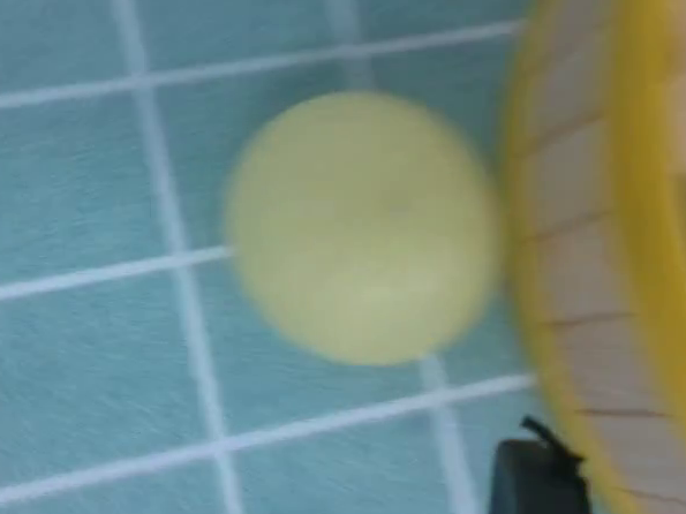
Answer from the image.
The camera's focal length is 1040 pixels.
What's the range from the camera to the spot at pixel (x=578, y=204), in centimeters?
roughly 18.9 centimeters

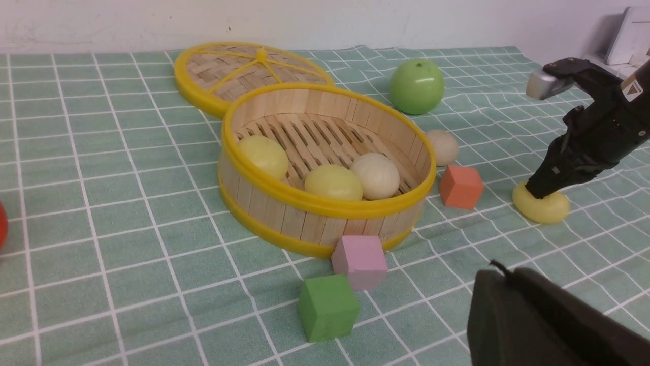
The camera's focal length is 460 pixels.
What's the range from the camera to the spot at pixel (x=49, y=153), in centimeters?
roughly 44.5 centimeters

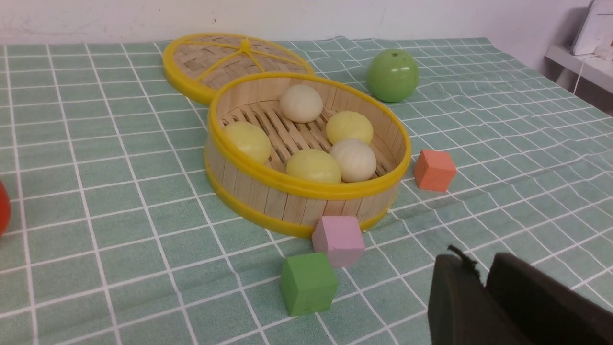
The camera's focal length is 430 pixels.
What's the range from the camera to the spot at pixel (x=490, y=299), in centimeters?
roughly 9.3 centimeters

